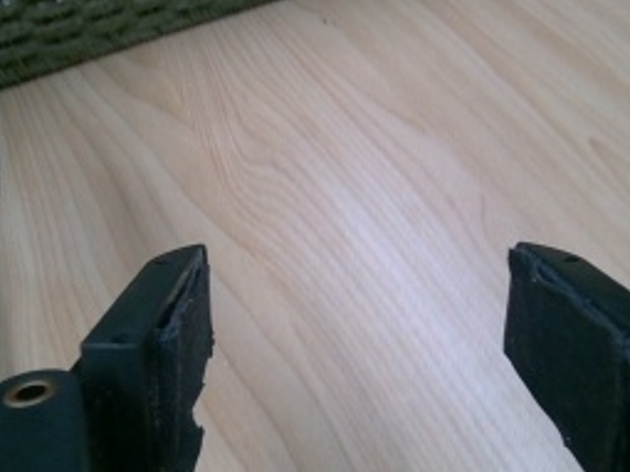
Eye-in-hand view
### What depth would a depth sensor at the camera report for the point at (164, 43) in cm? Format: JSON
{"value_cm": 30.2}

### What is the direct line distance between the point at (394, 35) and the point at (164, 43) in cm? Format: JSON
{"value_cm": 12.8}

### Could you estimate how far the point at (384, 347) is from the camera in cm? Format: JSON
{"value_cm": 18.7}

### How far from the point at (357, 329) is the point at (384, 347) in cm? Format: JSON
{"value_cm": 1.1}

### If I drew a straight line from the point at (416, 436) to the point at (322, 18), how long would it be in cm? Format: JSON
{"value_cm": 23.5}

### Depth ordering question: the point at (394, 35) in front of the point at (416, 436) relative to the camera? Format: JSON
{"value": false}

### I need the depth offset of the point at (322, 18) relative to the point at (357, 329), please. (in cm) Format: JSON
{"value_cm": 11.6}

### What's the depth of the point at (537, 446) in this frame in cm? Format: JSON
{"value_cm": 16.6}

